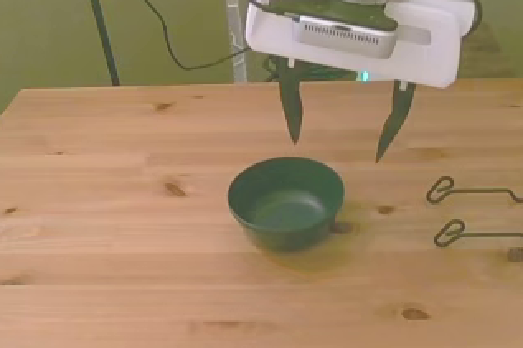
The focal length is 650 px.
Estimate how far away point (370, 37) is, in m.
0.581
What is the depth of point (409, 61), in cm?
58.3
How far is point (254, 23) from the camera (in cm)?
60.2
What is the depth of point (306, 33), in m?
0.595
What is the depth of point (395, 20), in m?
0.571
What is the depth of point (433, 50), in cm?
57.2
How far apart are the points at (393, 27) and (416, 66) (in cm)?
4.2
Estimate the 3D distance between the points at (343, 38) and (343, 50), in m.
0.011
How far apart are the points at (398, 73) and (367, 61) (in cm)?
3.0
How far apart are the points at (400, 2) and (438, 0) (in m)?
0.032
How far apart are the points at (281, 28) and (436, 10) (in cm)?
14.2
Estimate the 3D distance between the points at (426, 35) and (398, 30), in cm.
2.5
